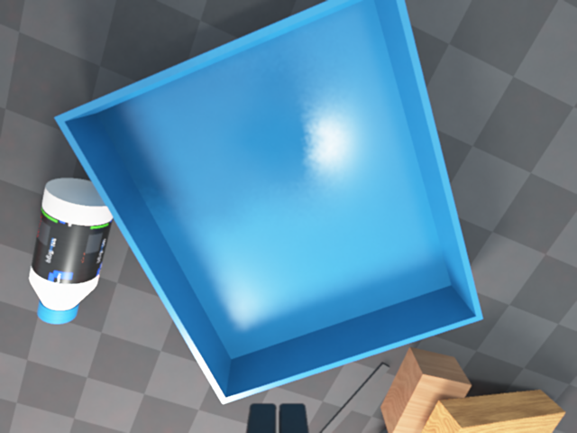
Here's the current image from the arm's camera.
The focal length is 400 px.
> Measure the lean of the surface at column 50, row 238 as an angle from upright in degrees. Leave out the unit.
74
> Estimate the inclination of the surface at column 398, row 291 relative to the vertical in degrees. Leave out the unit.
90
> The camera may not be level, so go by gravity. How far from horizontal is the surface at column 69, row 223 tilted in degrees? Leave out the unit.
10
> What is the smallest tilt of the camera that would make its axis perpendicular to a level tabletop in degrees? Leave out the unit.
21
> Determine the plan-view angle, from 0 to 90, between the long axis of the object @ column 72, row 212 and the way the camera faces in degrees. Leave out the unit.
25
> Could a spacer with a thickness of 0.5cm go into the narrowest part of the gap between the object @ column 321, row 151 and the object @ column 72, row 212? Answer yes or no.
Yes.
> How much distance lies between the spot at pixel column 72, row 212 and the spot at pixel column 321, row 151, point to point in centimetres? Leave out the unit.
19.2
